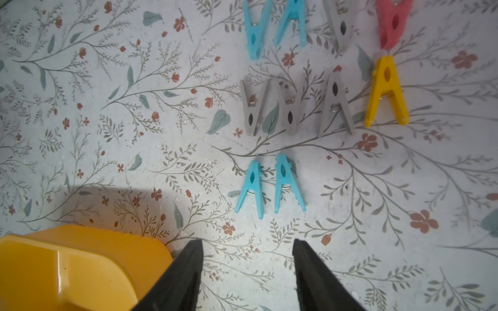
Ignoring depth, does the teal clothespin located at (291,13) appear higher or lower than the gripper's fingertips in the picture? higher
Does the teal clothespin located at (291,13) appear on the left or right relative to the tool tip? right
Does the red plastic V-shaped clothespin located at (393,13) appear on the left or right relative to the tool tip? right
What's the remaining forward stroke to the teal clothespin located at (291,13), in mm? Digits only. 145
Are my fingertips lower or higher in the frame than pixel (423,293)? higher
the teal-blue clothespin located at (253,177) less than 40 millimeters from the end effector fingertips no
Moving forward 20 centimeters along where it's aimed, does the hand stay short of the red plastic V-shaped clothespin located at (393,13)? no
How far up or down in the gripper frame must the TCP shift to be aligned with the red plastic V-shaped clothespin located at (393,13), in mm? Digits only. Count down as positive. -119
